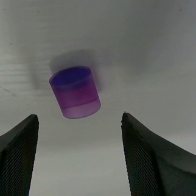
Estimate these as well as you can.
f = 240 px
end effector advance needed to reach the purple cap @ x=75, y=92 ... 0.8 cm.
